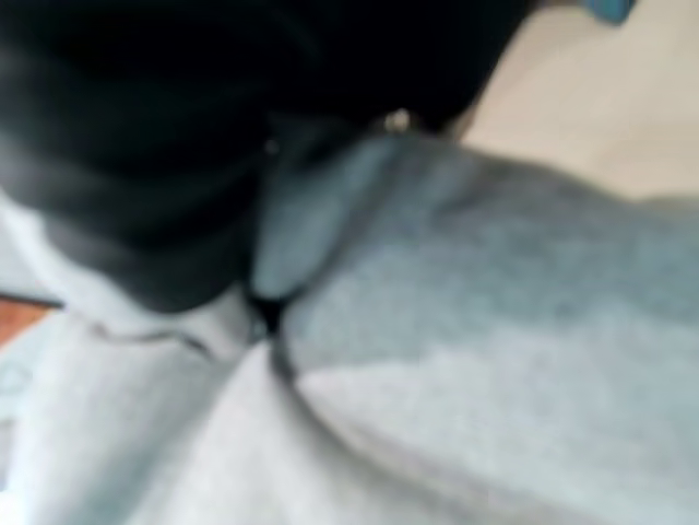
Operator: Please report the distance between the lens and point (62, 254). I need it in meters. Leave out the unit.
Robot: 0.065
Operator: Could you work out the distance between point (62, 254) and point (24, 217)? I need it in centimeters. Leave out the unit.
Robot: 1.0
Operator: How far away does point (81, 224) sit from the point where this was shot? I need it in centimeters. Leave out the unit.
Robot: 6.0
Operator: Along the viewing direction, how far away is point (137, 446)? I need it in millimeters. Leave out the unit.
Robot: 79
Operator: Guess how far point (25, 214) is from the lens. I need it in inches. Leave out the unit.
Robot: 2.5
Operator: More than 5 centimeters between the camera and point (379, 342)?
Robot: Yes.
